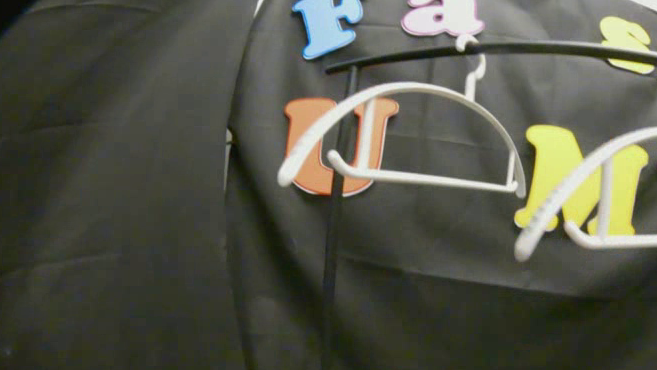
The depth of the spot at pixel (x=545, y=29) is 60.1 cm.
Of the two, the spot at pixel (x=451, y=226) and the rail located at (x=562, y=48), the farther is the spot at pixel (x=451, y=226).
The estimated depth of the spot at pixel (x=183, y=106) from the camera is 72.4 cm.
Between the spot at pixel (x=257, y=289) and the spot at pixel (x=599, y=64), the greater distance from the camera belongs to the spot at pixel (x=257, y=289).
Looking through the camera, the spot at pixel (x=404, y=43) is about 75.2 cm away.
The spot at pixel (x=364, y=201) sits 75.3 cm from the camera.
